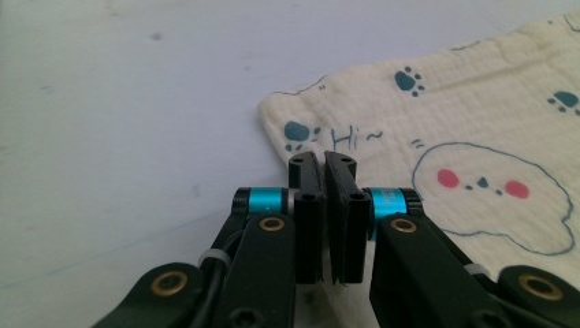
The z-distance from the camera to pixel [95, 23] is 0.18 metres.
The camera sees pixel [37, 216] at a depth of 0.11 metres.
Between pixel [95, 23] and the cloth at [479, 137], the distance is 0.22 metres.
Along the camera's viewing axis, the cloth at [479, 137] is 0.13 metres out.
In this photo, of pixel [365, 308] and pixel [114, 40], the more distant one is pixel [114, 40].
